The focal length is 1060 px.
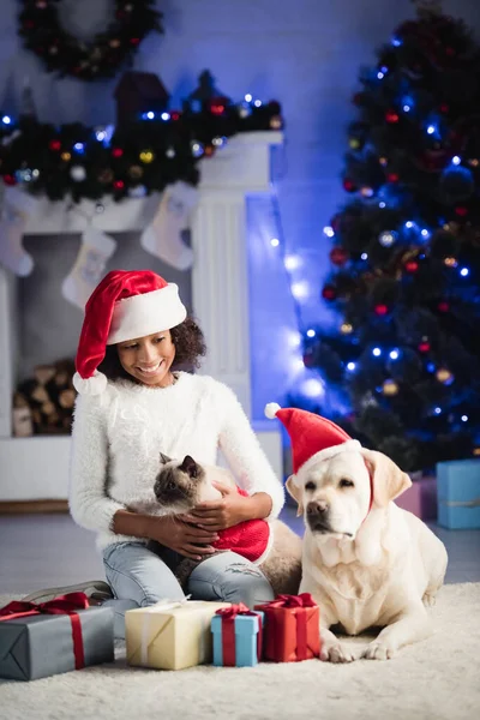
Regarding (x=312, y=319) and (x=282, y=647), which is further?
(x=312, y=319)

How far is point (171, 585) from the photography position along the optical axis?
2670mm

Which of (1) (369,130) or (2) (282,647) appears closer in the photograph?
(2) (282,647)

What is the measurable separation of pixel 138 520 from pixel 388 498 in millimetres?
662

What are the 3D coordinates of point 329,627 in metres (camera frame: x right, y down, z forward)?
(0.22, 0.67, 2.66)

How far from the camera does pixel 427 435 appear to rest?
5070 millimetres

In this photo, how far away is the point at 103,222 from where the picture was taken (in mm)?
5570

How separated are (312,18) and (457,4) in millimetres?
797

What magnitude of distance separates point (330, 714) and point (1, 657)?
76cm

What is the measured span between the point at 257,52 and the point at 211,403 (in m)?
3.44

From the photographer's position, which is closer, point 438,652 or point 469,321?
point 438,652

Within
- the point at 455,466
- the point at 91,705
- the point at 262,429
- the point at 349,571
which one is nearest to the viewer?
the point at 91,705

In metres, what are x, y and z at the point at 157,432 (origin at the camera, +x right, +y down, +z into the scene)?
(-0.22, 0.20, 2.86)

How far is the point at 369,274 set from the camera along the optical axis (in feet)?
16.6

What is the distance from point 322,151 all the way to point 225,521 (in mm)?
3580

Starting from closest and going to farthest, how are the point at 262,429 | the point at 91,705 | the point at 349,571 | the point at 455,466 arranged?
the point at 91,705 → the point at 349,571 → the point at 455,466 → the point at 262,429

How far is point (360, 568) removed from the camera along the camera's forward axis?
2.54 m

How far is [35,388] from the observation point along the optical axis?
18.6 feet

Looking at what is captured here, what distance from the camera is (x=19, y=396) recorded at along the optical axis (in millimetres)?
5621

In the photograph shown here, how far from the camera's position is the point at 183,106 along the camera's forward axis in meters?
5.37

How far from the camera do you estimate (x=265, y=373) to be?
589 cm

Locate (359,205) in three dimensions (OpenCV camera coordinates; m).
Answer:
(0.59, -0.76, 5.21)

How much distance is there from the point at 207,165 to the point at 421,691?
3840mm
